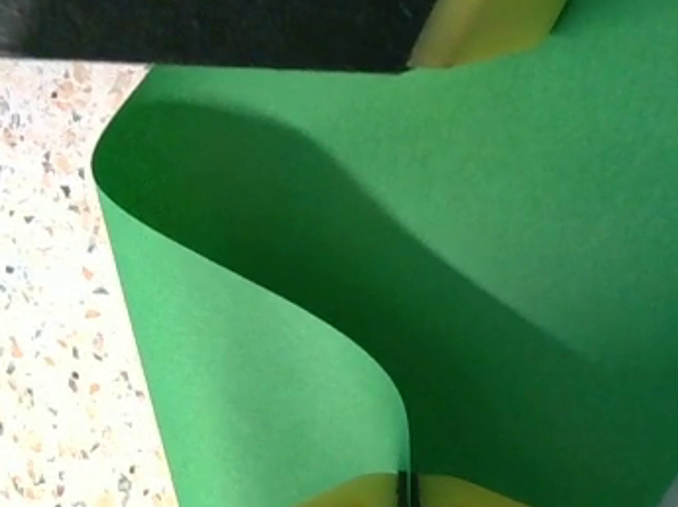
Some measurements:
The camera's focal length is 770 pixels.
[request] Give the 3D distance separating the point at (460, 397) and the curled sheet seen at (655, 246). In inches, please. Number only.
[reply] 1.4
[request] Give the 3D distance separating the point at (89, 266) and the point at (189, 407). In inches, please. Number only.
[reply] 1.4
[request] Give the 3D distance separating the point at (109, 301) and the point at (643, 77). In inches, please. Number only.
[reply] 3.9
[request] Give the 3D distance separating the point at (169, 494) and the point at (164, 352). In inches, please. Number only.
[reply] 1.0
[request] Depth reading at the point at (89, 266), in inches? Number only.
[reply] 5.7
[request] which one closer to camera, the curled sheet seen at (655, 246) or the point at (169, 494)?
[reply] curled sheet seen at (655, 246)
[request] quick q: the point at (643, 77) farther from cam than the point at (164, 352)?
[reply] no
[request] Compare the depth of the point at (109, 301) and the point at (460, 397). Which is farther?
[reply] point at (109, 301)
